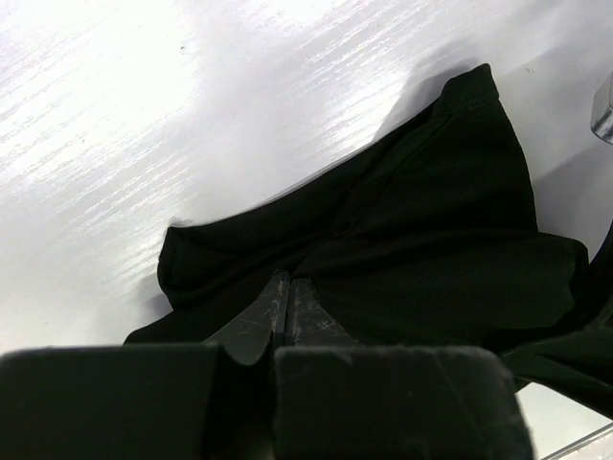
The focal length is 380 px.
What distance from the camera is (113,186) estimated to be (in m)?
0.139

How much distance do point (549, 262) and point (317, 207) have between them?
0.109m

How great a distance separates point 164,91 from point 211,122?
0.018 meters

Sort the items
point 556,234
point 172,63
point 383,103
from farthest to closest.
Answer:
point 556,234 > point 383,103 > point 172,63

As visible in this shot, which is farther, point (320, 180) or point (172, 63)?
point (320, 180)

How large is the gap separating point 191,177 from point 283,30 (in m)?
0.063

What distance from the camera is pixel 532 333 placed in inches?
7.53

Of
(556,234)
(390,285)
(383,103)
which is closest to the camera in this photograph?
(383,103)

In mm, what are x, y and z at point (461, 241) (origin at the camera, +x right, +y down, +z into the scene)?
(70, 3, 171)

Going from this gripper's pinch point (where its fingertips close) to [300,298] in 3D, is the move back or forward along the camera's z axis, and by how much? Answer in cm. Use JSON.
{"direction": "back", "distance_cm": 4.1}

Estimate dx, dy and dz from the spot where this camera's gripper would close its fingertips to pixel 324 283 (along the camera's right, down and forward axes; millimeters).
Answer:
(13, 5, 20)

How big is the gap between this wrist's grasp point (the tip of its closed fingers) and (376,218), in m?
0.045

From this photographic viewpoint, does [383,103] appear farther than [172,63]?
Yes

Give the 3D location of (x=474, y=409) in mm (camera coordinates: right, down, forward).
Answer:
(13, 14, 30)

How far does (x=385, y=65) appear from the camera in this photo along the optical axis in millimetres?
140

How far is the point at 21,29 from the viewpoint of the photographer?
0.111m

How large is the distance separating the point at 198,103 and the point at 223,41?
2.2 centimetres

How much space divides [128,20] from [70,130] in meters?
0.042

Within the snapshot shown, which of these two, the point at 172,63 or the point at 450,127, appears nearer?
the point at 172,63

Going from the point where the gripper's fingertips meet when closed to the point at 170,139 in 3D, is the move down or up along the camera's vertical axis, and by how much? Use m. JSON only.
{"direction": "up", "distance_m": 0.051}

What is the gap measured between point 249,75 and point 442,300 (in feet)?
0.421

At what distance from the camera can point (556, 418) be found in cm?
30.4

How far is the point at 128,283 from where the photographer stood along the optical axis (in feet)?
0.527

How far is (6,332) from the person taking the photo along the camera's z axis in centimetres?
15.9

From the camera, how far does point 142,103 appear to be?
0.128 meters

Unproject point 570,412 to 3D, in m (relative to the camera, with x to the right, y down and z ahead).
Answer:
(0.215, 0.146, 0.305)

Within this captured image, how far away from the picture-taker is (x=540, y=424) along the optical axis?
0.303 m
